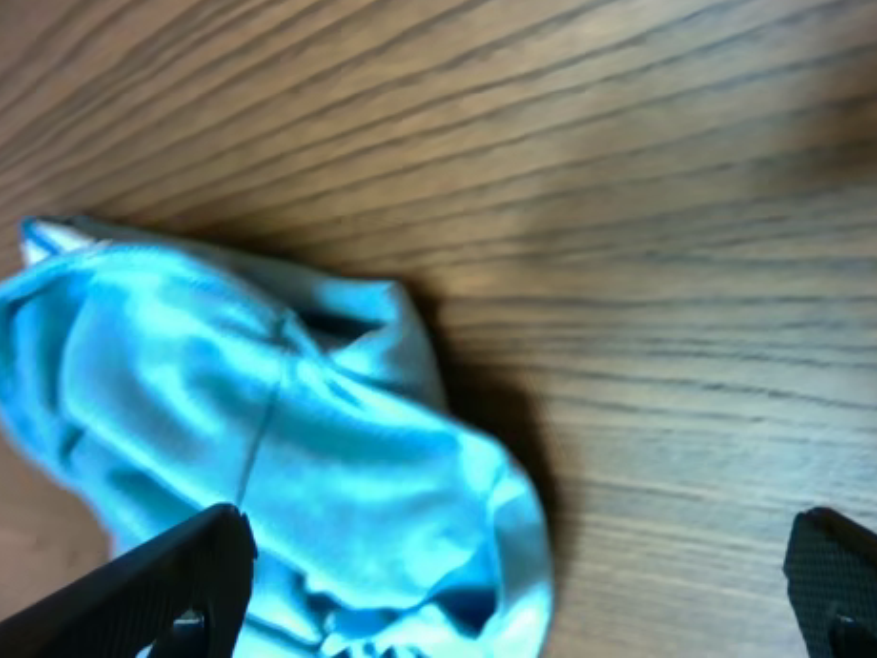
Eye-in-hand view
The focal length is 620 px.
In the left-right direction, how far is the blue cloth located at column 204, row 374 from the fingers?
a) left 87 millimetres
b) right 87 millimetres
a

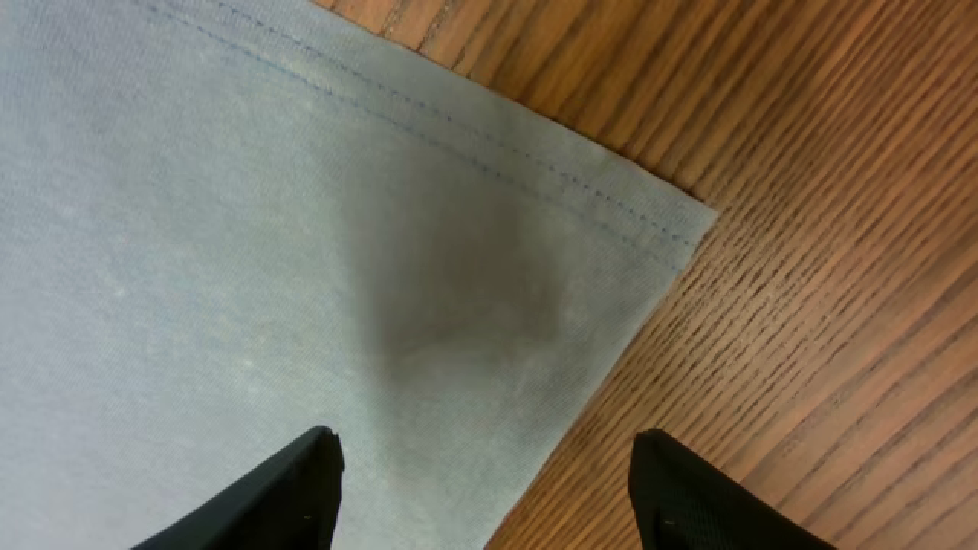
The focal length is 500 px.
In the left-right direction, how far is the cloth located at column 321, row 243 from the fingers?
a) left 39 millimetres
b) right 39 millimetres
a

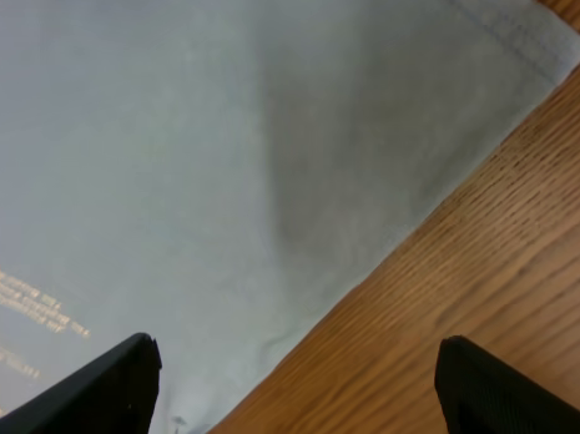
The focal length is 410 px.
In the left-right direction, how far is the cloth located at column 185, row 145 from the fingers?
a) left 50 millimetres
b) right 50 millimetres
a

